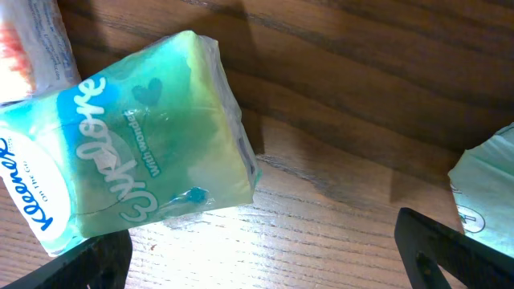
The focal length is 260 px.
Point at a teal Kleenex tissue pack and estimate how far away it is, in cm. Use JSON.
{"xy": [137, 160], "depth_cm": 6.8}
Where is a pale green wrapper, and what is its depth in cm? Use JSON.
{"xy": [486, 185], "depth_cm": 7.5}
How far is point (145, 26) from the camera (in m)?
0.09
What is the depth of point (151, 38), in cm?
9.1
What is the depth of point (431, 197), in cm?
10.3
